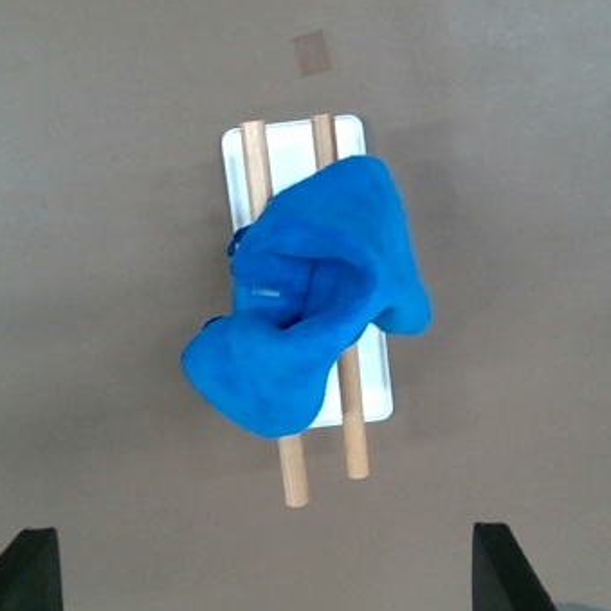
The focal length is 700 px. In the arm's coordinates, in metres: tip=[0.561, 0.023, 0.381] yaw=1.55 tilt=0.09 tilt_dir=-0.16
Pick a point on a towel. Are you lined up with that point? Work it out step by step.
Towel: pixel (309, 296)
Going straight down, the gripper lands at: (298, 327)
Offset right in the image ~ 0.005 m
Offset up in the image ~ 0.011 m
Image right, in the arm's axes = (cos(yaw), sin(yaw)) = (cos(1.55), sin(1.55)) = (0.021, 1.000)
Image up, in the arm's axes = (-sin(yaw), cos(yaw)) = (-1.000, 0.021)
Move = offset right * image right + offset up * image up = 0.005 * (0.021, 1.000) + 0.011 * (-1.000, 0.021) = (-0.011, 0.005) m
New position = tip + move = (0.561, 0.023) + (-0.011, 0.005) = (0.550, 0.028) m
Length of the move = sqrt((-0.011)**2 + 0.005**2) = 0.012 m
Lined up (within 0.02 m)? 0.012 < 0.02, so yes
